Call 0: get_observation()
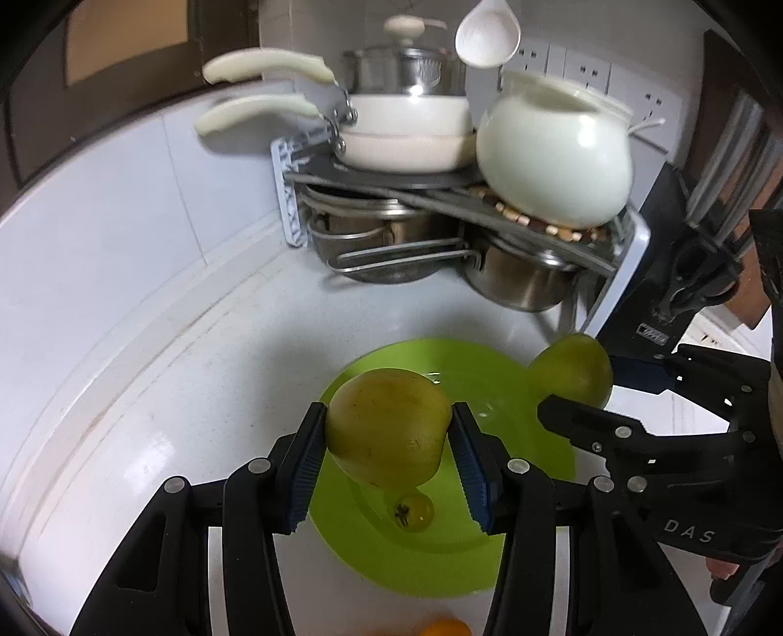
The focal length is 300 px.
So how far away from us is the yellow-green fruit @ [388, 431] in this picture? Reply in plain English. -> About 9.2 cm.
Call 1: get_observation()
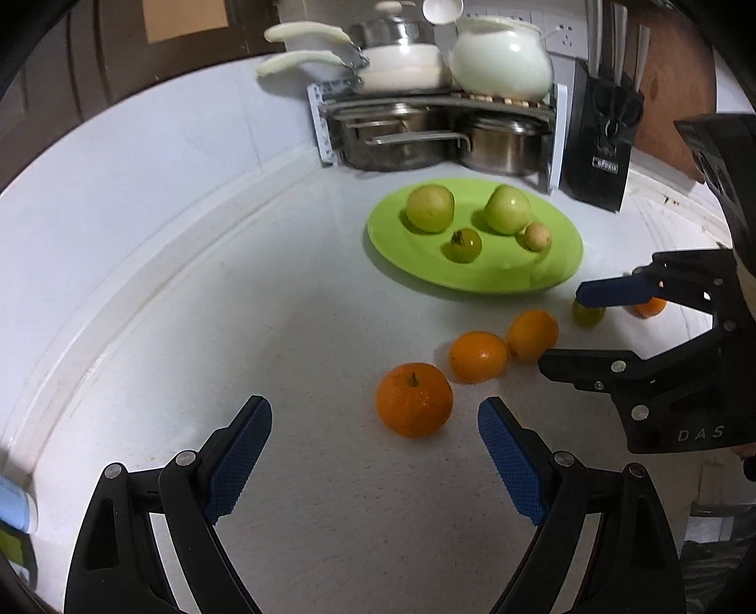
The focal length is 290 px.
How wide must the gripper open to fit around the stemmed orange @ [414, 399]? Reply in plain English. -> It's about 4.0 cm across.
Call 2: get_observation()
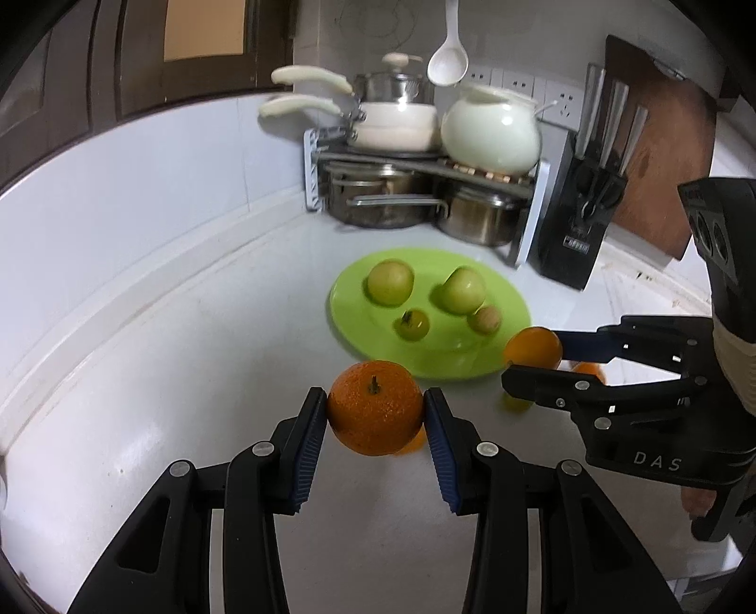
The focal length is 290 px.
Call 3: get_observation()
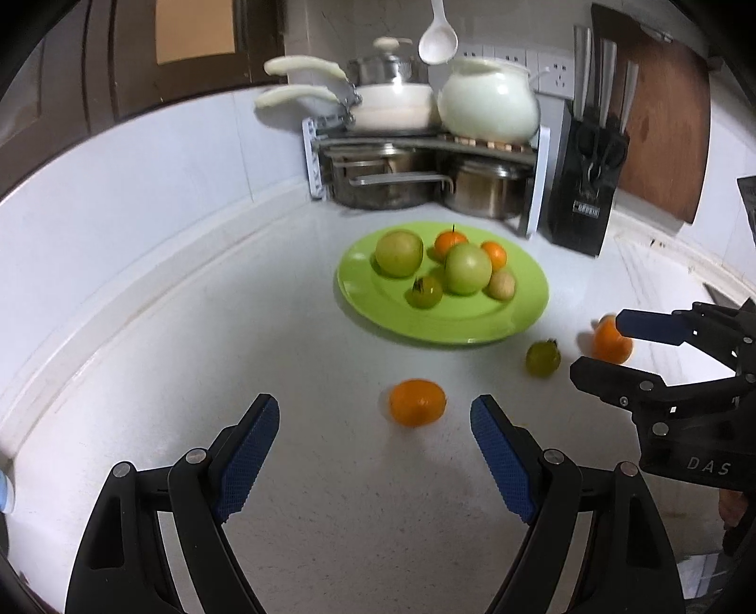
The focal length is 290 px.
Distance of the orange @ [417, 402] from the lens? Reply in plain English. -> Roughly 16.6 cm from the viewpoint.
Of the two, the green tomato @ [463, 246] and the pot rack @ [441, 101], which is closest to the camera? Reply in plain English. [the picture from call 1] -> It looks like the green tomato is nearer.
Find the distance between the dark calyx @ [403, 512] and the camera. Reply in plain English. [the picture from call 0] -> About 16.9 cm from the camera.
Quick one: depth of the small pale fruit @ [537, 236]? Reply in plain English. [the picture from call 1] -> The depth is 22.7 cm.
